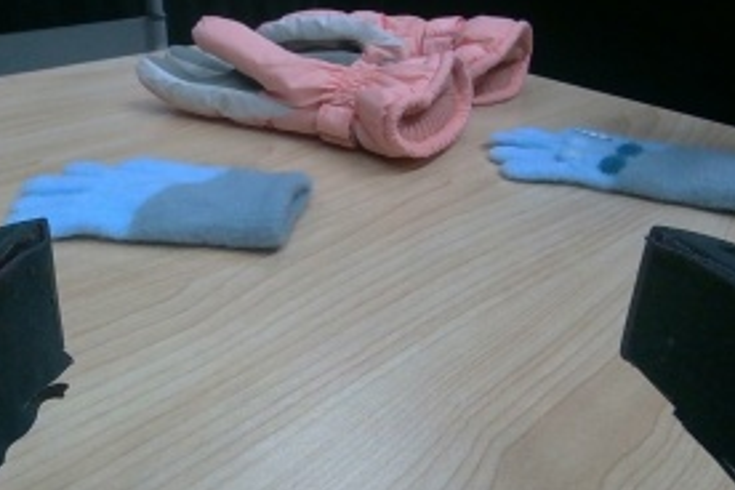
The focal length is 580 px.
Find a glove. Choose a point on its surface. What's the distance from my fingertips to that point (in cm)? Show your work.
Where the fingertips would meet: at (336, 262), depth ~ 11.4 cm
Glove: at (147, 201), depth ~ 25.8 cm
Forward = object depth - fingertip depth = 25.8 - 11.4 = 14.4 cm
Right of the fingertips ~ -7.2 cm
Down from the fingertips ~ -1.8 cm
Distance = sqrt(forward**2 + right**2 + down**2) = sqrt(14.4**2 + (-7.2)**2 + (-1.8)**2) = 16.2 cm
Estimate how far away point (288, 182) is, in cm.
26.5
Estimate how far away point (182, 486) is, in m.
0.148
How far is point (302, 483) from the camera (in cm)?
14.9
